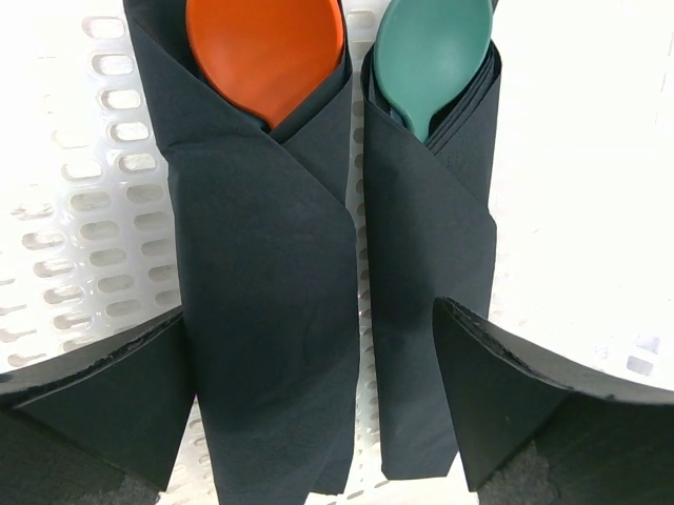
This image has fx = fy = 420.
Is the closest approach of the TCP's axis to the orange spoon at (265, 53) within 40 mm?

No

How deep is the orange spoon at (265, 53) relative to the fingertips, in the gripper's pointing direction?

About 1.6 cm

